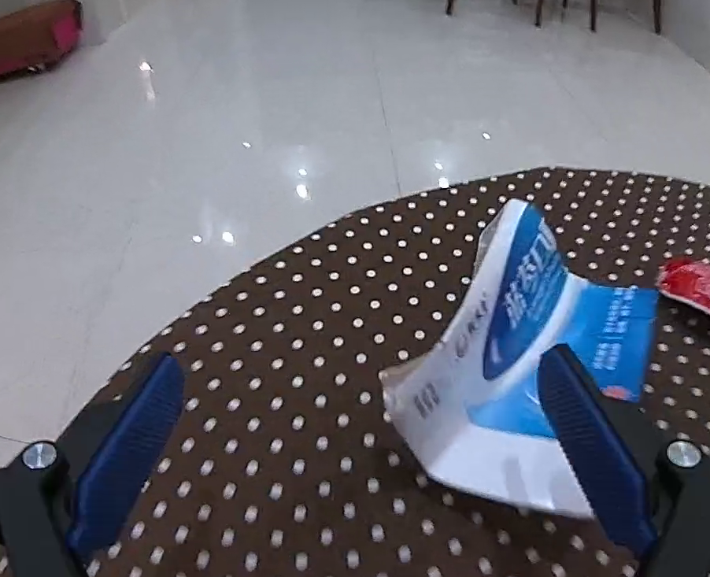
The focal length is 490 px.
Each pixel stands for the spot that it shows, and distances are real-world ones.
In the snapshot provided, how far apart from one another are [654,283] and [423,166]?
4.062 feet

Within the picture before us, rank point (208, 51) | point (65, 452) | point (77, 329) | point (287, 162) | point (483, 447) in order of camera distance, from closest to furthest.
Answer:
point (65, 452)
point (483, 447)
point (77, 329)
point (287, 162)
point (208, 51)

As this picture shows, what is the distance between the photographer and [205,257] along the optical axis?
1172 millimetres

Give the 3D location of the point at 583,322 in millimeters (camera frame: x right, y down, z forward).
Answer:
(97, 17, 191)

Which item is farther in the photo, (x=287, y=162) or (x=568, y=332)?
(x=287, y=162)

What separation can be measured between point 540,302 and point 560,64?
2156 millimetres

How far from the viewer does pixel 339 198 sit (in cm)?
130.7

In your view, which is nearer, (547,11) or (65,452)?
(65,452)

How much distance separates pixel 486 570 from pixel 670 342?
0.431 feet

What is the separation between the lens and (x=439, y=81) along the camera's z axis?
1.752 metres

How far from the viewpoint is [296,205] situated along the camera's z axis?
1.288 meters

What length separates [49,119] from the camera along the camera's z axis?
5.598ft

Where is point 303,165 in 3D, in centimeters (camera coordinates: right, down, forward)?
(-15.4, -36.3, 140.7)

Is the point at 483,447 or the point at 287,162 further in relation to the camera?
the point at 287,162

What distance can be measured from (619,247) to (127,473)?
0.240m

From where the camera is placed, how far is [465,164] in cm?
139.6

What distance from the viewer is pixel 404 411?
14.4 cm

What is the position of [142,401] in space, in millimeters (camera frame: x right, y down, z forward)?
(-43, 24, 91)

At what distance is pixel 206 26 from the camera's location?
229.3 centimetres

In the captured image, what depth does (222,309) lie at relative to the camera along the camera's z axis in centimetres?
22.0

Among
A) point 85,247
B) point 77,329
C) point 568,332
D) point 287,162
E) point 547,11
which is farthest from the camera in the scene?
point 547,11

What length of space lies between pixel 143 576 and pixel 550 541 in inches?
5.67

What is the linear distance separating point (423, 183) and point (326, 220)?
30.7 centimetres
